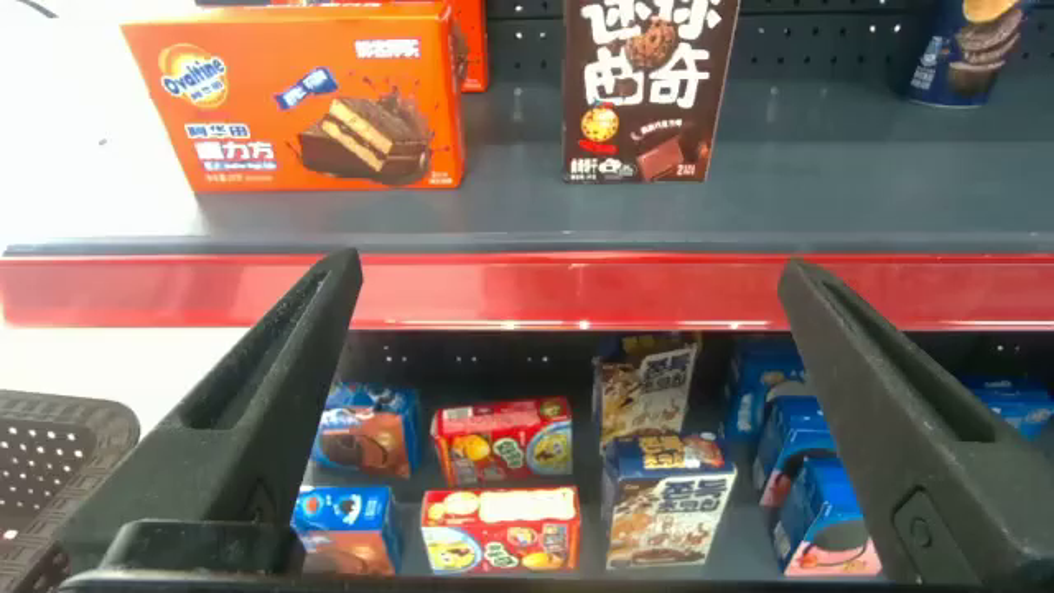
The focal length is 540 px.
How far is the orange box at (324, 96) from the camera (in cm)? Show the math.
True size ~ 17.2 cm
Edges: (156, 102), (459, 93)
Apparent size = sqrt((459 - 156)**2 + (102 - 93)**2) = 303 px
Distance from the camera = focal length * true size / apparent size = 540 * 17.2 / 303 = 30.7 cm
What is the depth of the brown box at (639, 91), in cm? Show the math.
True size ~ 9.0 cm
Edges: (564, 91), (722, 91)
Apparent size = 722 - 564 = 158 px
Distance from the camera = focal length * true size / apparent size = 540 * 9.0 / 158 = 30.8 cm
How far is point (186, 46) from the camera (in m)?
0.29
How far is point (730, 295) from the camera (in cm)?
28.4
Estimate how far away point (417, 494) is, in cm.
60.1
